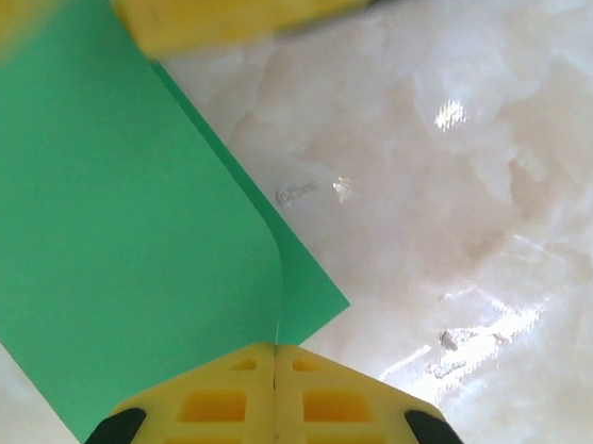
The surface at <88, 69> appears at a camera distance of 13.4cm.
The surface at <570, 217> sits 14.1cm from the camera.
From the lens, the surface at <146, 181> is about 13.5cm away.
